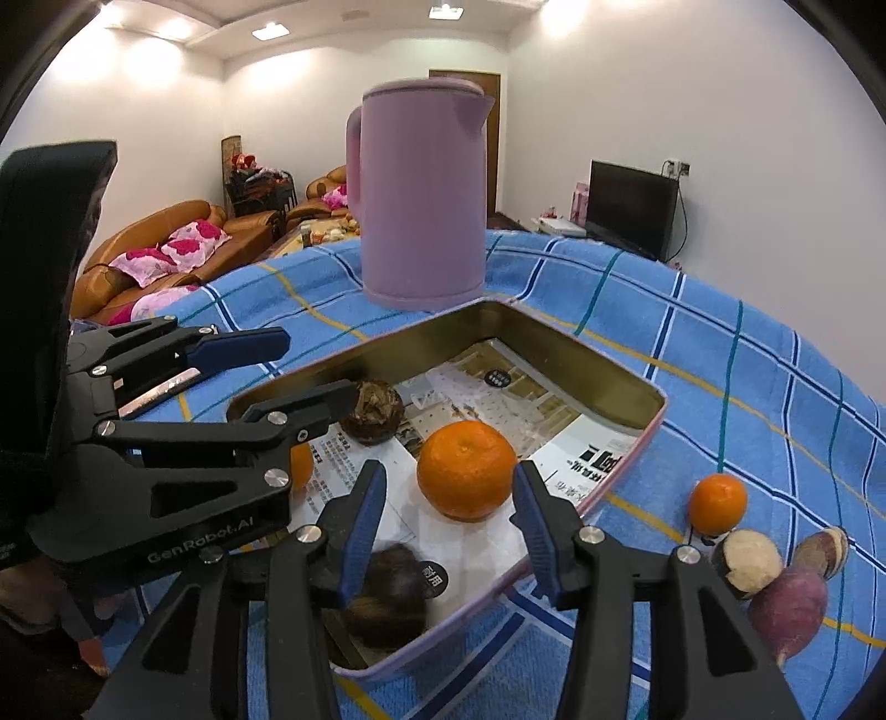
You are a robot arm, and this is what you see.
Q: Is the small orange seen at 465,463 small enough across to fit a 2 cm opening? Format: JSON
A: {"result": false}
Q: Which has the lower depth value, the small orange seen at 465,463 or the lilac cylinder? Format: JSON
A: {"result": "small orange"}
